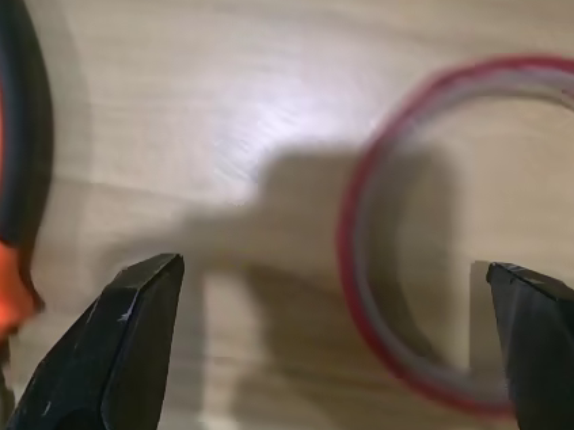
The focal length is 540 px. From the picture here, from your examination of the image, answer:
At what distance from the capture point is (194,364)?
0.473 feet

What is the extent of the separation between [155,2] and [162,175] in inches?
1.77

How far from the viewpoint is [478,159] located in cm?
14.2

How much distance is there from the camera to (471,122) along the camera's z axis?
14.2cm

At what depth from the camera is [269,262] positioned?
0.144 meters

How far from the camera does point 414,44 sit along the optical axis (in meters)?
0.142

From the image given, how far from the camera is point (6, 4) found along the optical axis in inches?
5.13

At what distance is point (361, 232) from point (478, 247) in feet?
0.104

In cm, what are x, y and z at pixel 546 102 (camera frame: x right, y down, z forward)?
(6.8, -2.9, 14.1)

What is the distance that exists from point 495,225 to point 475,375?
4.1 centimetres

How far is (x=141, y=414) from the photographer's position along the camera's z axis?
0.303ft

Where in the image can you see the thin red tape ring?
(352, 236)

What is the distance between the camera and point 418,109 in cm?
14.2

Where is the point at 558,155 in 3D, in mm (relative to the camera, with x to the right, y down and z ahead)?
(72, -16, 142)

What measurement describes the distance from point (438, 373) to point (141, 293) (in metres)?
0.086
